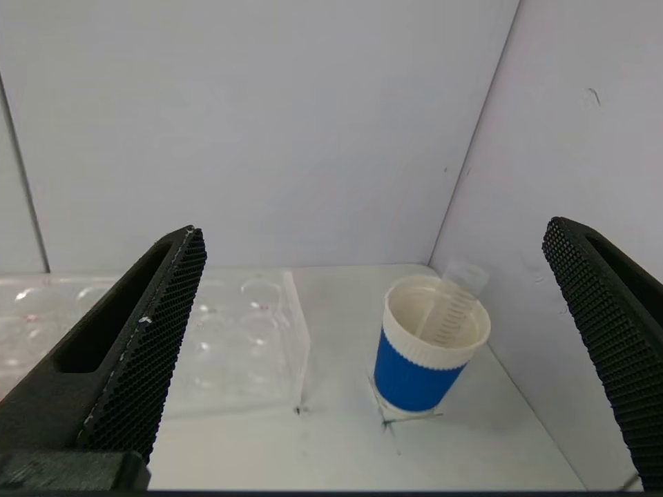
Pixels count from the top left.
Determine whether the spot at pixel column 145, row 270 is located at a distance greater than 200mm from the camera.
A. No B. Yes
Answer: A.
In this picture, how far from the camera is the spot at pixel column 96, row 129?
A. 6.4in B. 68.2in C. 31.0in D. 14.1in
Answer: D.
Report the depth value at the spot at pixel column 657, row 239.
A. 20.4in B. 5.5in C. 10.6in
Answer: C.
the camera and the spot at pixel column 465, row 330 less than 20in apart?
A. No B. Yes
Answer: B.
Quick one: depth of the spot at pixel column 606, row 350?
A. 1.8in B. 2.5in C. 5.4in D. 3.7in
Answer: D.
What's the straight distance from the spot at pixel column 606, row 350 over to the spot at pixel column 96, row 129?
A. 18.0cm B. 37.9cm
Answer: B.
